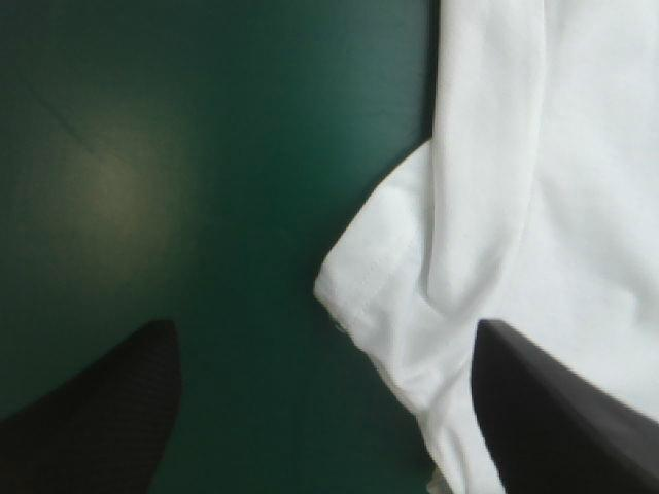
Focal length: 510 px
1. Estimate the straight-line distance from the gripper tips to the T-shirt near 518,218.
4.4 inches
